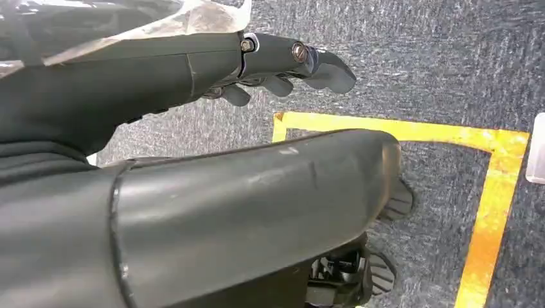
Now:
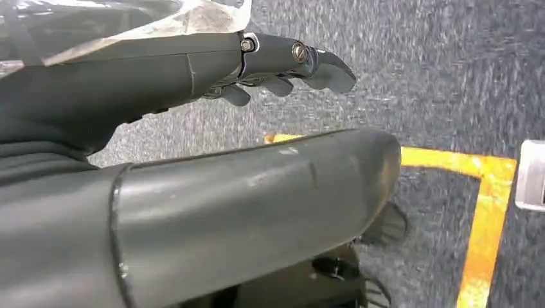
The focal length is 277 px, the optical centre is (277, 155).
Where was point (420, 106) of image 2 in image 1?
[431, 80]
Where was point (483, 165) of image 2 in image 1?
[494, 139]
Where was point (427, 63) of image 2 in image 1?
[439, 36]
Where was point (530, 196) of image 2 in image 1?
[541, 169]
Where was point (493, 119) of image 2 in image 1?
[506, 92]
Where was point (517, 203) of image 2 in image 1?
[527, 177]
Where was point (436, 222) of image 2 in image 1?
[444, 198]
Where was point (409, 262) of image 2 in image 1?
[415, 237]
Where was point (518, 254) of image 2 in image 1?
[526, 228]
